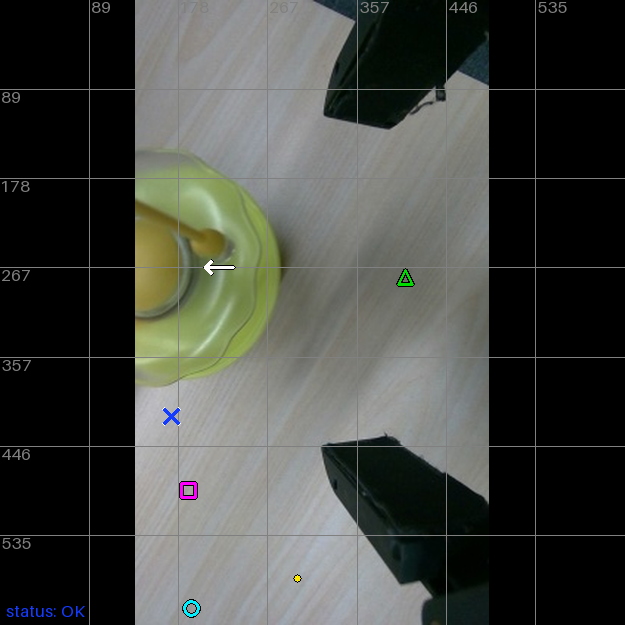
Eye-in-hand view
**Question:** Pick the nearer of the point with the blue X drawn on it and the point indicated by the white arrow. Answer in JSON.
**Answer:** {"answer": "point indicated by the white arrow"}

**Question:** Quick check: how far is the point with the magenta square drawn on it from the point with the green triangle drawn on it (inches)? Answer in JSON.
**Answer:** {"answer_in": 6.2}

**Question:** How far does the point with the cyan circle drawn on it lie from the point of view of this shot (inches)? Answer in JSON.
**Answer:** {"answer_in": 6.6}

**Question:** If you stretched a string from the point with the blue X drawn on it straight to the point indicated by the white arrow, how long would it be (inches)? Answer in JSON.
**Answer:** {"answer_in": 3.7}

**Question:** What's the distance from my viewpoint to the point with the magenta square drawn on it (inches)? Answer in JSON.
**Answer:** {"answer_in": 6.6}

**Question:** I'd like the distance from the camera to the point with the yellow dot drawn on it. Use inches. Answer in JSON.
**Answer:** {"answer_in": 6.4}

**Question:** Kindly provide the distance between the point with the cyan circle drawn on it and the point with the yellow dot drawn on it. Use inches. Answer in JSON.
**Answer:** {"answer_in": 2.3}

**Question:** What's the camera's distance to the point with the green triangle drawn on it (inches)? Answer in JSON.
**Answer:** {"answer_in": 6.1}

